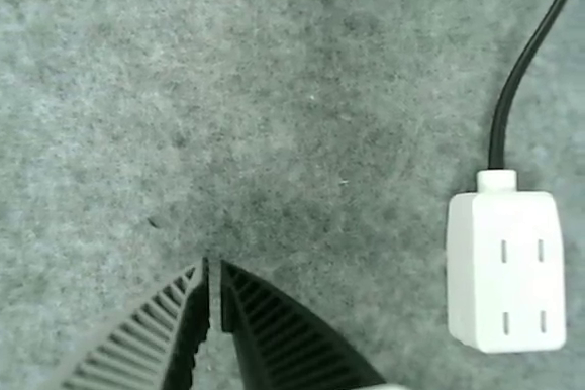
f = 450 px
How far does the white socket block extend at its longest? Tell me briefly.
56 millimeters or so.
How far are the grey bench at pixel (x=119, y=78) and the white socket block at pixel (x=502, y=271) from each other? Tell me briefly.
I get 132 millimeters.
